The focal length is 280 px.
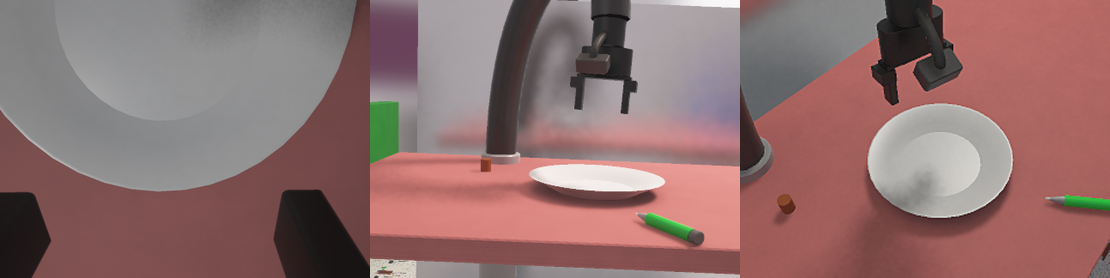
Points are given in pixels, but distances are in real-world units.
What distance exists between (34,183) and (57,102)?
8.5cm

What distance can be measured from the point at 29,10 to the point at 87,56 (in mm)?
42

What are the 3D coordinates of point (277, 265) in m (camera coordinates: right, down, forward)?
(0.094, 0.128, 0.287)

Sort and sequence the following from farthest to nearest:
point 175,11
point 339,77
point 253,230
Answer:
point 253,230
point 339,77
point 175,11

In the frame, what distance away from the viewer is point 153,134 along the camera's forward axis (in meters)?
0.214

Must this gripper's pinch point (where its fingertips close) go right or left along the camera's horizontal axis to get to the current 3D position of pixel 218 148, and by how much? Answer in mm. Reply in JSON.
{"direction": "right", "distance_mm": 33}

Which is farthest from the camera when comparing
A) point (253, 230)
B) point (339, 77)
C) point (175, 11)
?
point (253, 230)

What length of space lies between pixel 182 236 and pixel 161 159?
0.312ft

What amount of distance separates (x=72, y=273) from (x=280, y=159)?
23.3 centimetres

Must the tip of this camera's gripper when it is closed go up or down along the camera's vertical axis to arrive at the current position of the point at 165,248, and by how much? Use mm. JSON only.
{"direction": "down", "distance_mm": 82}

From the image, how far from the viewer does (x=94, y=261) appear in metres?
0.279

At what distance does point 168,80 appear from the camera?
20.0 centimetres

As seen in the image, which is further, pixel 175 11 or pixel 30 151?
pixel 30 151

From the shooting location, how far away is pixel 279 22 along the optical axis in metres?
0.182

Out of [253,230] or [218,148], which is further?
[253,230]

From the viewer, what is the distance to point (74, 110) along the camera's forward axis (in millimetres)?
202

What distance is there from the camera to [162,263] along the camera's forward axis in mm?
282

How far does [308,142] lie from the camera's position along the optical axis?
0.749 ft

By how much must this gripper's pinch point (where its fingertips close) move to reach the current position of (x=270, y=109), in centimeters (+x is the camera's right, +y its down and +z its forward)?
(6.8, -4.6, 11.2)

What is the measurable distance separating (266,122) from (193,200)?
0.097 metres

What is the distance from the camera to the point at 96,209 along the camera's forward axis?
0.252m

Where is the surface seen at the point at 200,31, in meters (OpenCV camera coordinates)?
(0.011, -0.071, 0.187)

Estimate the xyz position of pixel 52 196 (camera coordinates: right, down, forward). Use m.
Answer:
(-0.116, 0.050, 0.245)

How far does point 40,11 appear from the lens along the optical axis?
0.581 feet

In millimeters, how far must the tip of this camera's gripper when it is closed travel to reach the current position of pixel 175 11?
142

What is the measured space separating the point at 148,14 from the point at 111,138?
9.0cm

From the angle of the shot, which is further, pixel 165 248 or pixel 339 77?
pixel 165 248
